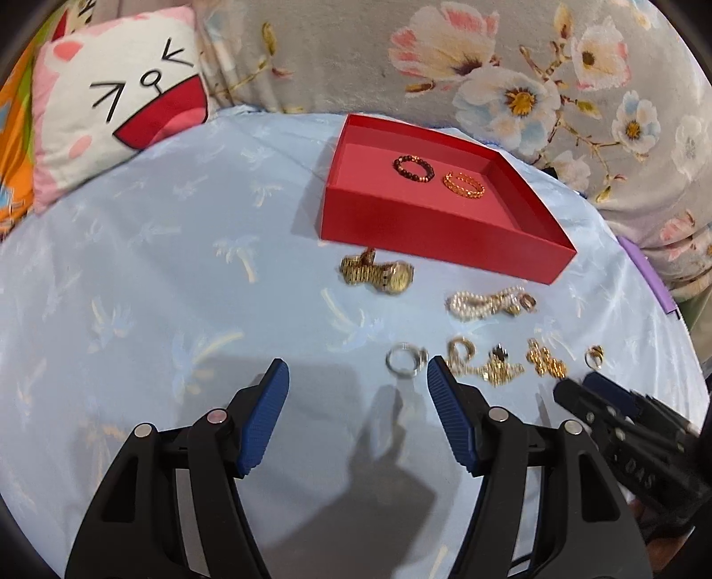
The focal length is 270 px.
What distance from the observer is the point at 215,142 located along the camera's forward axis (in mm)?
308

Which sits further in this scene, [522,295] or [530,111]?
[530,111]

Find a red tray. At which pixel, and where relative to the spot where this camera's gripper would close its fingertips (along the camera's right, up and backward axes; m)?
(426, 231), offset (0.053, 0.078, -0.069)

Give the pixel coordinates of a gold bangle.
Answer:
(464, 183)

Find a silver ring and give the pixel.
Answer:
(402, 360)

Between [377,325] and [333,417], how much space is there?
0.064 metres

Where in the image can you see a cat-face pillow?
(116, 98)

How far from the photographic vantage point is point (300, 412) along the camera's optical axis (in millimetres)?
121

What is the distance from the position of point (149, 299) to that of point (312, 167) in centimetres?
22.9

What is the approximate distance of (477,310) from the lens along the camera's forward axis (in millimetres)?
181

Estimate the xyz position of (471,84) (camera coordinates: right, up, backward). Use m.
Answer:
(0.209, 0.371, -0.362)

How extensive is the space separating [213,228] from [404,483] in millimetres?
221

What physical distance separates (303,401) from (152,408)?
0.267 ft

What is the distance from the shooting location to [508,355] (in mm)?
167

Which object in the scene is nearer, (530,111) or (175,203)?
(175,203)

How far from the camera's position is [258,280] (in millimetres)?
172

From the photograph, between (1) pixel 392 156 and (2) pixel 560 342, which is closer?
(2) pixel 560 342

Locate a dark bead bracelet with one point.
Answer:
[412,167]

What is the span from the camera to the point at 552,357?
0.562ft

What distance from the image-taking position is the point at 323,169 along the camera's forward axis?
0.296 m

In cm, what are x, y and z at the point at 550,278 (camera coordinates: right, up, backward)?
(19.7, 1.1, -22.7)

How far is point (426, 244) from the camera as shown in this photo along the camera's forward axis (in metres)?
0.209

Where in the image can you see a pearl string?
(485,302)
